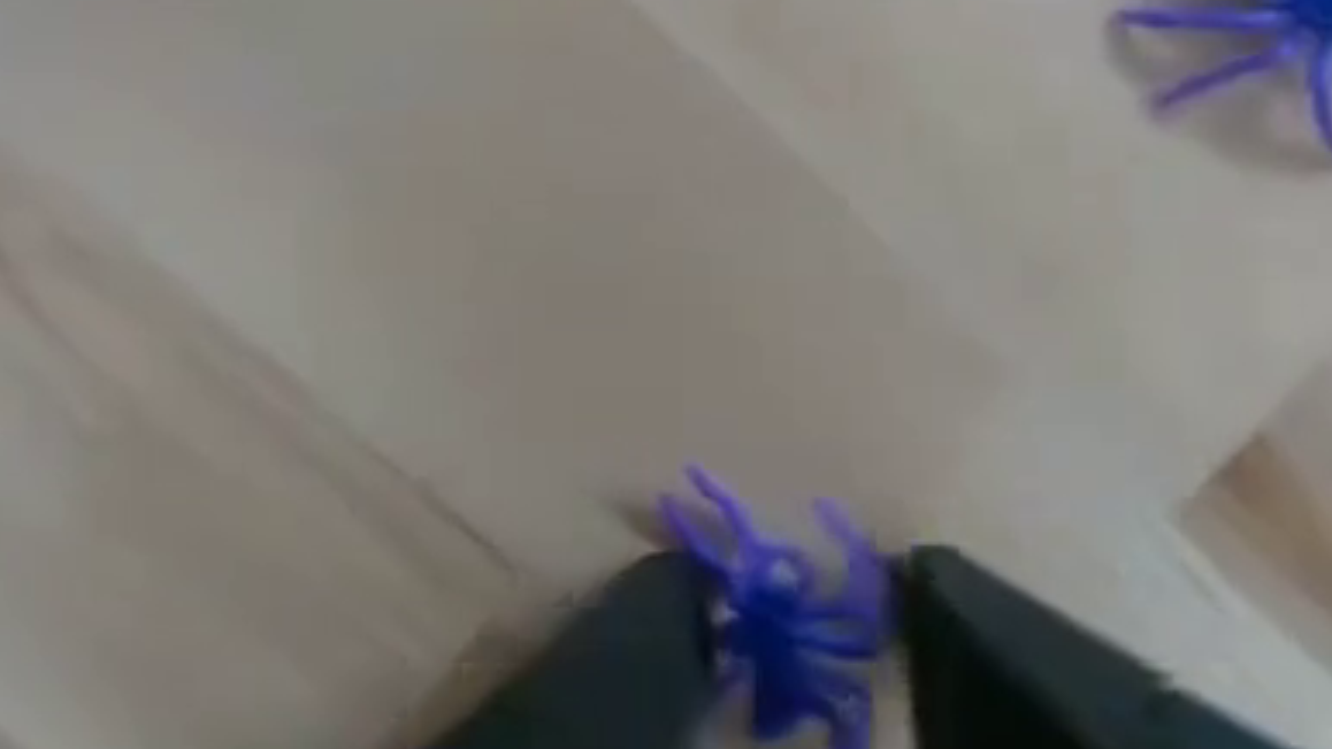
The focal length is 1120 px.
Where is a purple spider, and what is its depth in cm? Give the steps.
Pixel: (778, 626)
Opposite edges: (717, 672), (887, 604)
Size in pixels = sqrt((887 - 717)^2 + (672 - 604)^2) = 183 px
True size: about 1.5 cm
Distance = focal length * true size / size in pixels = 1120 * 1.5 / 183 = 9.2 cm
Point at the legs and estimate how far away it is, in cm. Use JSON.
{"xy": [733, 529], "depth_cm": 9.1}
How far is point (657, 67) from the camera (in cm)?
8.4
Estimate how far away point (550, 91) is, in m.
0.083
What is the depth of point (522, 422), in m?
0.087
